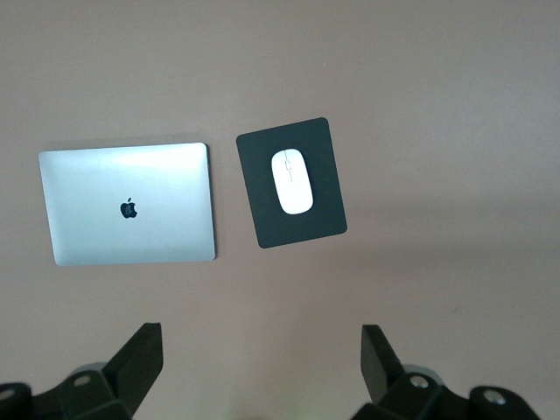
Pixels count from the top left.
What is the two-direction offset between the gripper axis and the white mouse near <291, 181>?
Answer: 2.5 cm to the right; 8.0 cm up
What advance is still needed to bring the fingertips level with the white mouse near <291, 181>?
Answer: about 43.2 cm
